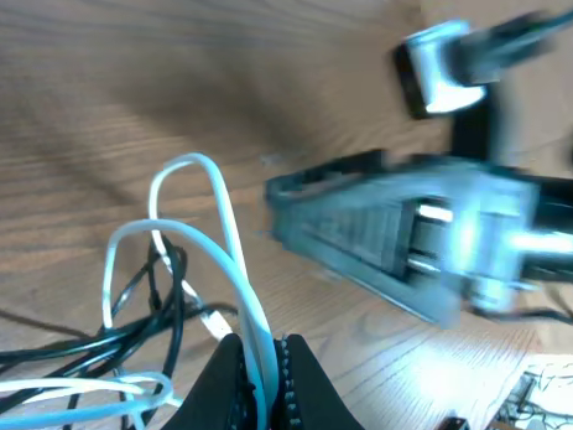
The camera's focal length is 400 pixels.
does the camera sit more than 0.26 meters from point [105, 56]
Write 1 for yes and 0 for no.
1
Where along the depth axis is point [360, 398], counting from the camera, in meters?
Looks like 0.495 meters.
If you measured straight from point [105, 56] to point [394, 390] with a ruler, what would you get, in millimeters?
Somewhere around 524 millimeters.
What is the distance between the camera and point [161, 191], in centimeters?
Estimated at 38.7 centimeters.
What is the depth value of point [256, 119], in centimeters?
Around 48.6 centimeters.
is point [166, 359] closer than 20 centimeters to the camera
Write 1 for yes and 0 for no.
0
